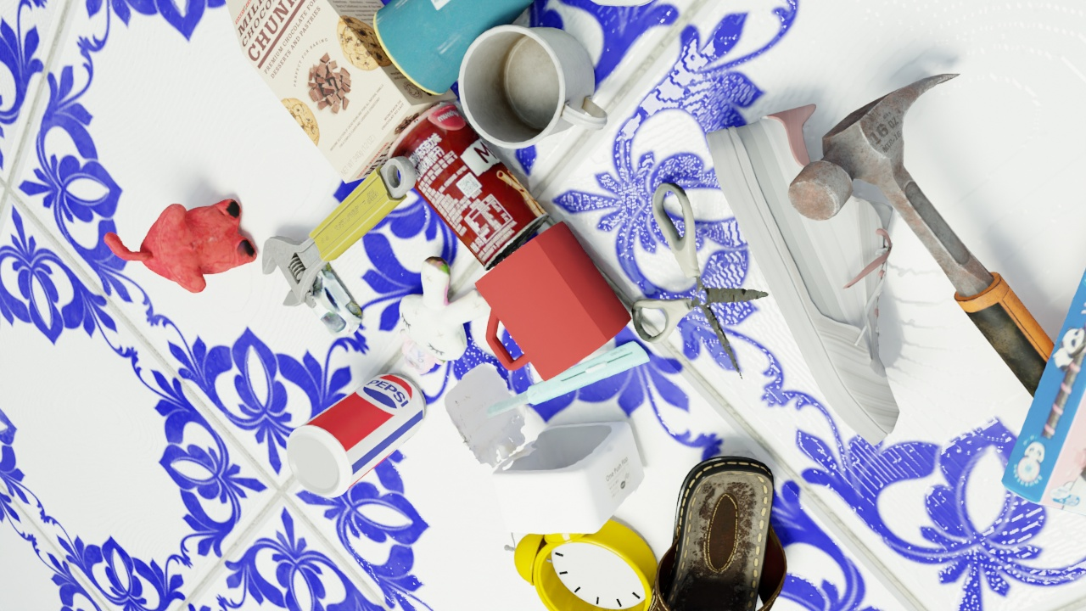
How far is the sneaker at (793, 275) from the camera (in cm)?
51.2
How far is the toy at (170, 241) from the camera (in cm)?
76.9
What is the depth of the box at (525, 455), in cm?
66.6
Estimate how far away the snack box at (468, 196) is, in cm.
62.8
